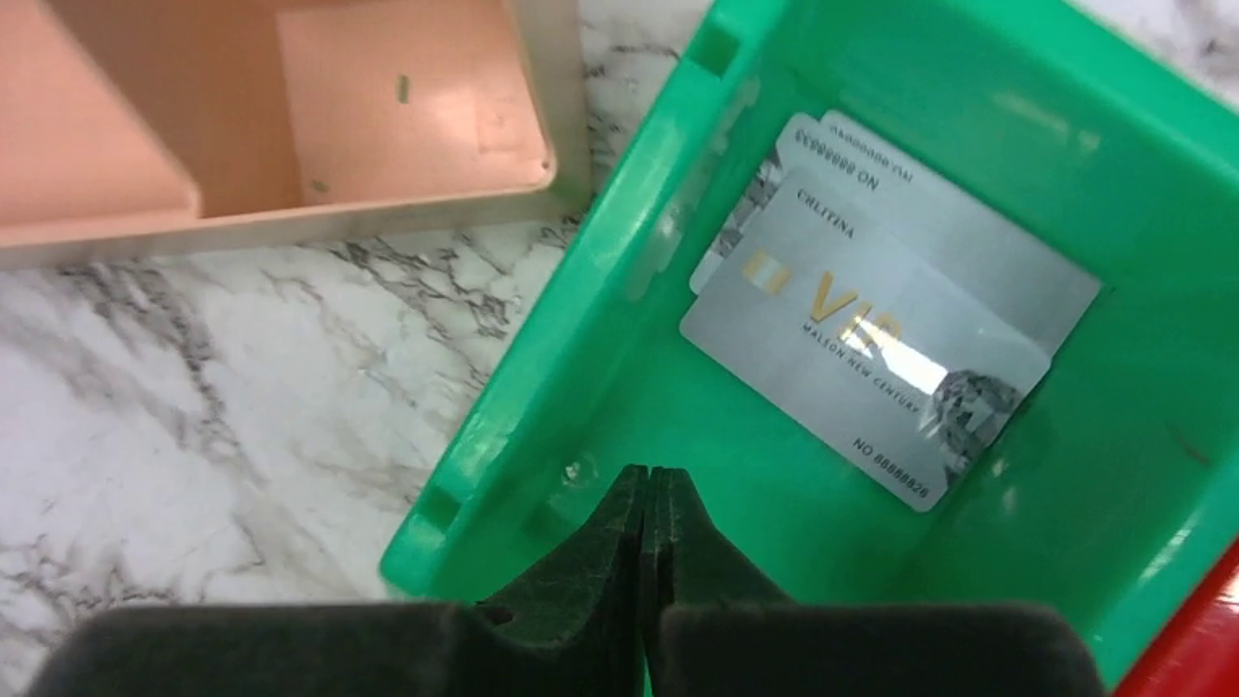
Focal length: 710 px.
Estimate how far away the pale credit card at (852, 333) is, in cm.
18.9
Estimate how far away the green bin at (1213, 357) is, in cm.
11.8
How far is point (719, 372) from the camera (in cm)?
19.3
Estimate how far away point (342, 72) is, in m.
0.188
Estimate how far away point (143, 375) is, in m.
0.206
